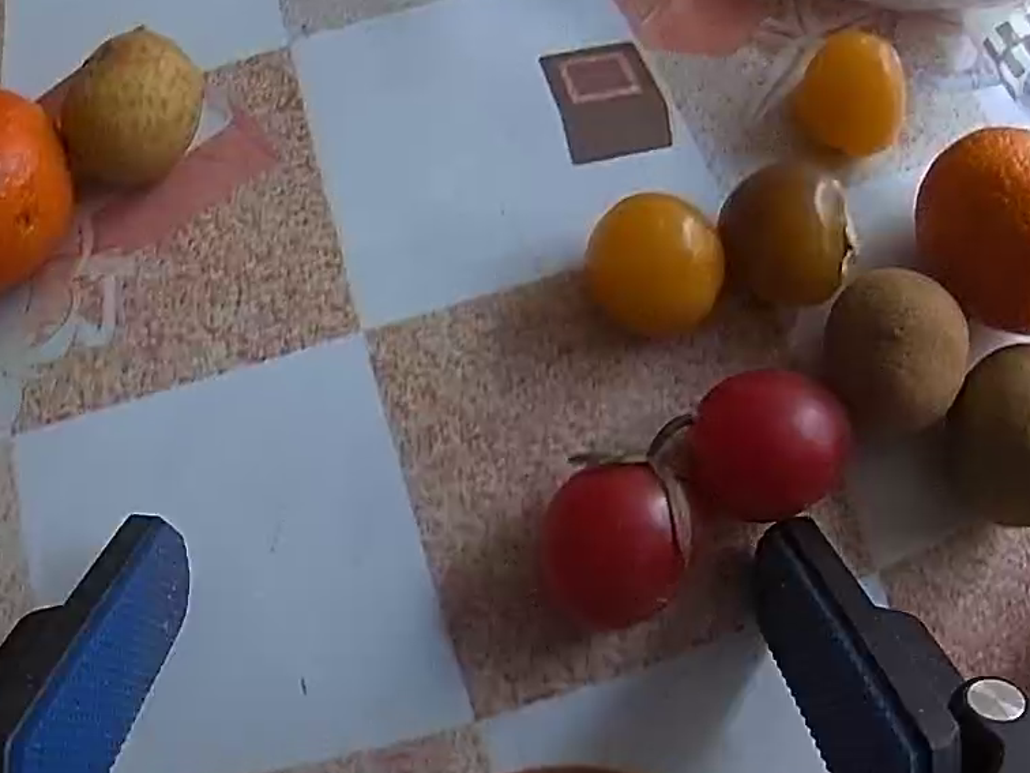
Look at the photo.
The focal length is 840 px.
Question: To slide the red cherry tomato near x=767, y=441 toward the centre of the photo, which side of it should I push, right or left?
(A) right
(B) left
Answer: (A)

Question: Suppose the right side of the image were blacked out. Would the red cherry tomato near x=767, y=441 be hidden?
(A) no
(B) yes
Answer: (B)

